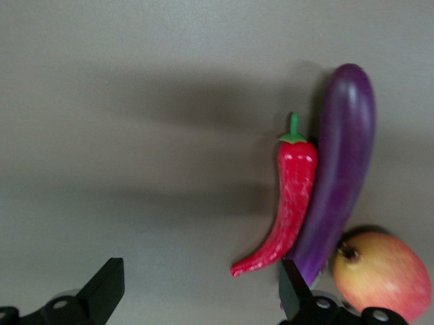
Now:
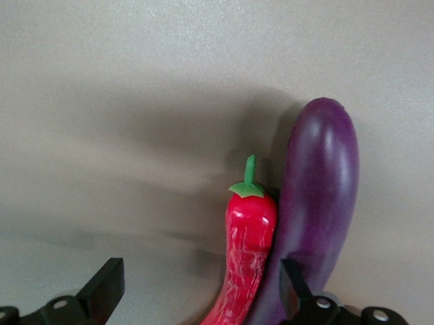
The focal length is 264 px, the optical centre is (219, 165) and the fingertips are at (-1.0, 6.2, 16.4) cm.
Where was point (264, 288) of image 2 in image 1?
[311, 210]
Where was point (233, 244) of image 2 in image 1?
[287, 179]
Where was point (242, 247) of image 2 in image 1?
[294, 180]
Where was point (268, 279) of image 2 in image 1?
[314, 203]
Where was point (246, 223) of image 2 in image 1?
[296, 162]
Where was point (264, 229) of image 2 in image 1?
[309, 165]
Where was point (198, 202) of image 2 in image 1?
[254, 153]
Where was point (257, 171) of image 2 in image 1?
[299, 124]
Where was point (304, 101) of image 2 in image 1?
[331, 68]
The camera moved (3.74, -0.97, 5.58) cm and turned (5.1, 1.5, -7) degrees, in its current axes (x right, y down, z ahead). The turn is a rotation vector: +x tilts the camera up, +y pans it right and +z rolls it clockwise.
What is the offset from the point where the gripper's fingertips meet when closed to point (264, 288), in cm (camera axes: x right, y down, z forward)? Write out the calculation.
In image 1: (311, 210)
Lens distortion: small
Without the rotation = (311, 210) rotated by (-5.1, -1.5, 7) degrees = (298, 245)
Disparity in y = 245 - 288 = -43 px
Pixels from centre = 245 - 165 = 80 px
Depth = (focal length * move down - pixels from centre * move ahead) / disparity = (264 * (-0.97) - 80 * 5.58) / (-43) = (-256.08 - 446.4) / (-43) = -702.48 / (-43) = 16.3 cm
Right of the camera = (x - centre x) * depth / focal length = (264 - 219) * 16.3 / 264 = 2.8 cm
Down from the camera = (y - centre y) * depth / focal length = (288 - 165) * 16.3 / 264 = 7.6 cm
Offset = (right, down, depth) - fingertips = (2.8, 7.6, 16.3) - (-1.0, 6.2, 16.4) = (3.8, 1.4, -0.1) cm
Would closing now pinch that exact spot? maybe
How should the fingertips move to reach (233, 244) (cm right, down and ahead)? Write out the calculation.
In image 1: (287, 179)
Lens distortion: small
Without the rotation = (287, 179) rotated by (-5.1, -1.5, 7) degrees = (277, 210)
Disparity in x = 277 - 233 = 44 px
Pixels from centre = 277 - 219 = 58 px
Depth = (focal length * move right - pixels from centre * move ahead) / disparity = (264 * 3.74 - 58 * 5.58) / 44 = (987.36 - 323.64) / 44 = 663.72 / 44 = 15.1 cm
Right of the camera = (x - centre x) * depth / focal length = (233 - 219) * 15.1 / 264 = 0.8 cm
Down from the camera = (y - centre y) * depth / focal length = (244 - 165) * 15.1 / 264 = 4.5 cm
Offset = (right, down, depth) - fingertips = (0.8, 4.5, 15.1) - (-1.0, 6.2, 16.4) = (1.8, -1.7, -1.3) cm
Would closing now pinch that exact spot? maybe
